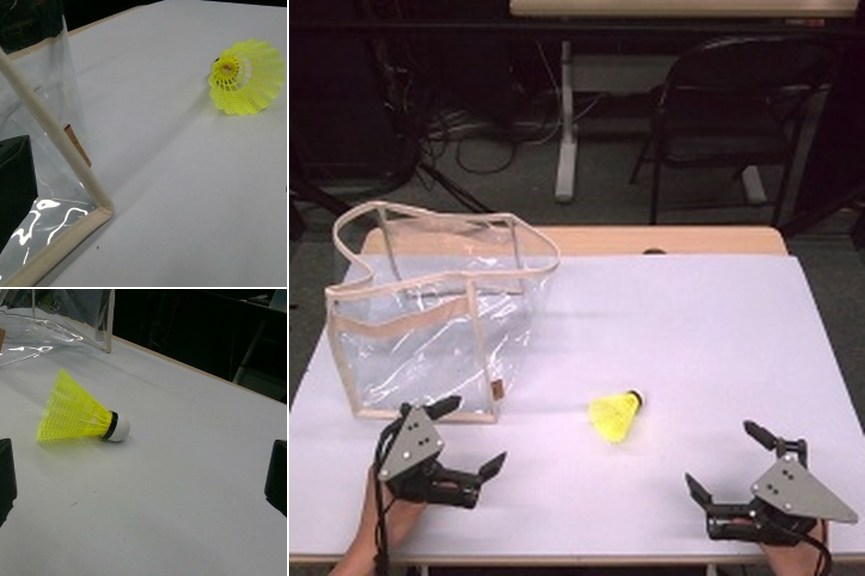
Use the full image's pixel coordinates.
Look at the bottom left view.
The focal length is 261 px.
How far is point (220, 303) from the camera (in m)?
1.052
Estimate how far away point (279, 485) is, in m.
0.086
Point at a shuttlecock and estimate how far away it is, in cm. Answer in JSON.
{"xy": [81, 415], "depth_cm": 22.5}
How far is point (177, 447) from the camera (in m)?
0.267
